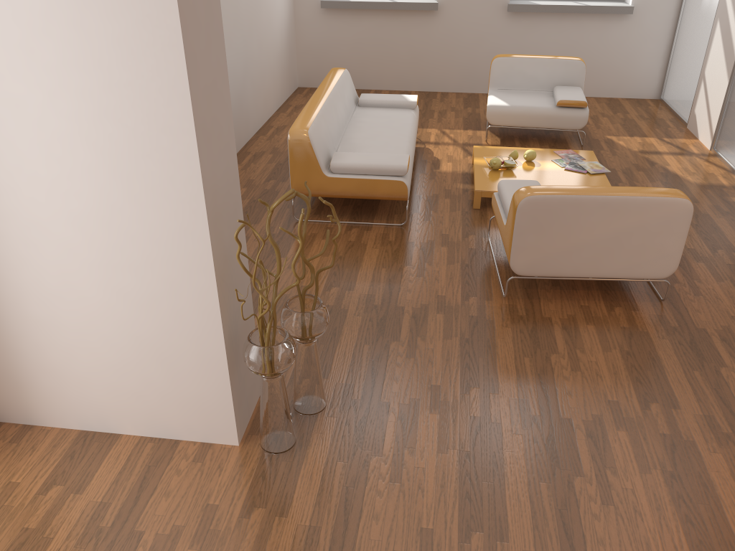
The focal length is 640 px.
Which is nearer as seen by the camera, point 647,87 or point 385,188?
point 385,188

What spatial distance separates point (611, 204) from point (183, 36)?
2.31 meters

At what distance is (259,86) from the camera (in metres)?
6.30

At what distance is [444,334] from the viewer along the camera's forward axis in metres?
3.33

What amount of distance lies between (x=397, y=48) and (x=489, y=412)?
5.71 m

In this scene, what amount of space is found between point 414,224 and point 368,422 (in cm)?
201

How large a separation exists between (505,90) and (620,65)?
1881 mm

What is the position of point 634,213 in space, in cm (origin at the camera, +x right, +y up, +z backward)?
(138, 32, -330)

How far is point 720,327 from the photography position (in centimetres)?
339

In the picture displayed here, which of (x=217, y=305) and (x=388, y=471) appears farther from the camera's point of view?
(x=388, y=471)

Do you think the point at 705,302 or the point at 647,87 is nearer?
the point at 705,302

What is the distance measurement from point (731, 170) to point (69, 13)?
5.29 meters

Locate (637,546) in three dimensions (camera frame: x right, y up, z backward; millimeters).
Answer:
(944, -949, -2229)

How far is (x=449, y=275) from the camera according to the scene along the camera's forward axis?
12.7 feet

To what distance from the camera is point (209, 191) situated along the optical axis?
2.12m

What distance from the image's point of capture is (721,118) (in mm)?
5657

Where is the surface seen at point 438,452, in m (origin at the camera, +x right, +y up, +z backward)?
(0.29, -0.73, -2.61)

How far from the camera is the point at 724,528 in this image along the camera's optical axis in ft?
7.52

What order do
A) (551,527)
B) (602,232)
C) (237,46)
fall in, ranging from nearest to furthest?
1. (551,527)
2. (602,232)
3. (237,46)

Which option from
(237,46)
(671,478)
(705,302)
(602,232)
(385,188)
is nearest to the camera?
(671,478)

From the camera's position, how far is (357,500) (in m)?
2.40

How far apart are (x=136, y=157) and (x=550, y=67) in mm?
5134

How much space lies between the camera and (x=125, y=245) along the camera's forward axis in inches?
87.3
